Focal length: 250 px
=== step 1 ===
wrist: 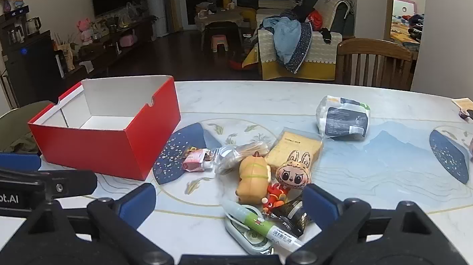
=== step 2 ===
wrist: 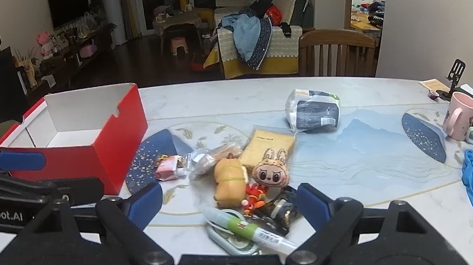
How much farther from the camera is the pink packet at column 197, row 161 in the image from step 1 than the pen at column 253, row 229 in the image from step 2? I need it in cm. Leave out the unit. 13.1
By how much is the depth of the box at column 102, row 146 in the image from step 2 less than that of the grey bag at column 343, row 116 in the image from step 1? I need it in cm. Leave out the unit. 12.4
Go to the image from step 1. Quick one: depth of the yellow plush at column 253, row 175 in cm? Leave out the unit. 35.1
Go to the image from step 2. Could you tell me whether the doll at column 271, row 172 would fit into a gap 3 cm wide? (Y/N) N
